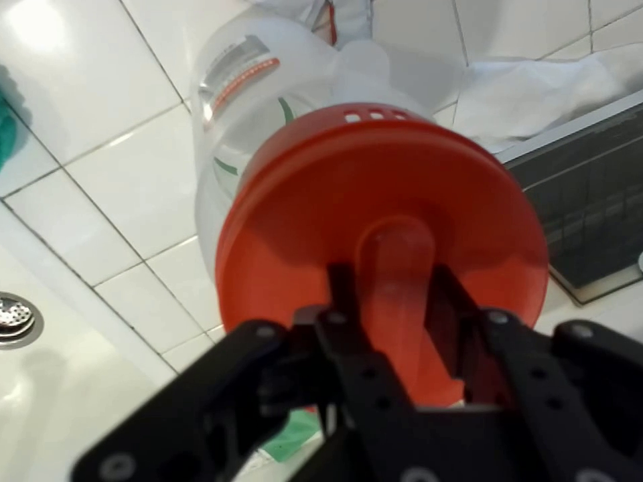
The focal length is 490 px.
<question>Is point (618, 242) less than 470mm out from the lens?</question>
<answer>Yes</answer>
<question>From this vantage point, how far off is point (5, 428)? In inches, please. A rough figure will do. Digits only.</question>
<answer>29</answer>
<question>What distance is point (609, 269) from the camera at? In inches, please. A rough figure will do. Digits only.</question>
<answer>13</answer>
